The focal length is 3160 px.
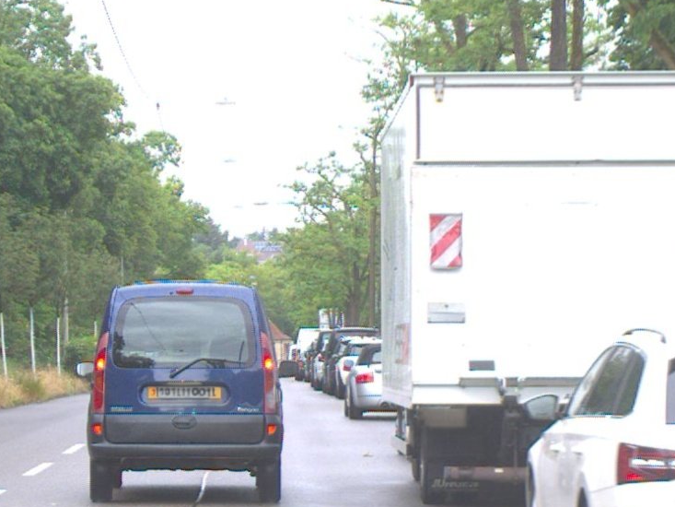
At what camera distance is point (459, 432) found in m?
24.0

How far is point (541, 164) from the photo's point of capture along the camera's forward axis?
951 inches

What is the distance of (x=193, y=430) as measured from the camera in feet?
82.6

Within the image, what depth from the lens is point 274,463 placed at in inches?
1003
